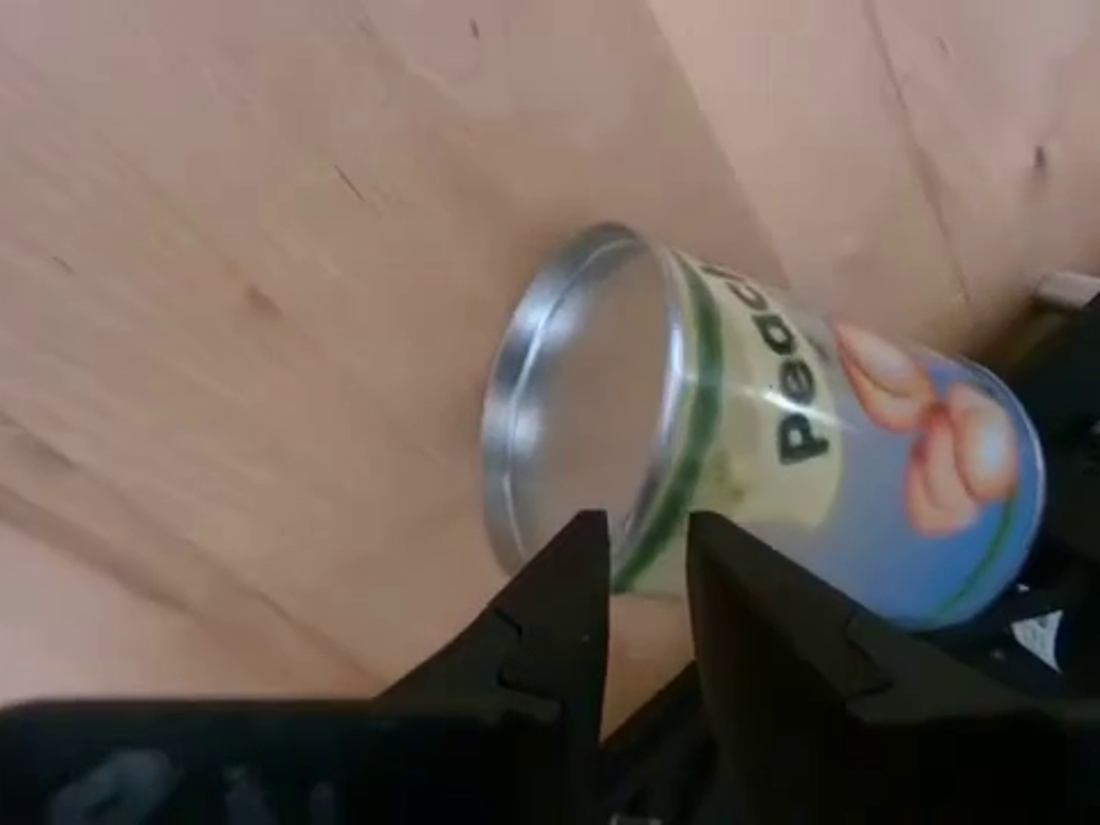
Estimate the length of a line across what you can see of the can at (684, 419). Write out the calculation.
Actual size ≈ 11.6 cm
Endpoints: (490, 386), (1043, 480)
Size in the image = sqrt((1043 - 490)^2 + (480 - 386)^2) = 561 px
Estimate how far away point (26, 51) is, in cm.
11.2
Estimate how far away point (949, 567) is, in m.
0.14
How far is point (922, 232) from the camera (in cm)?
19.7
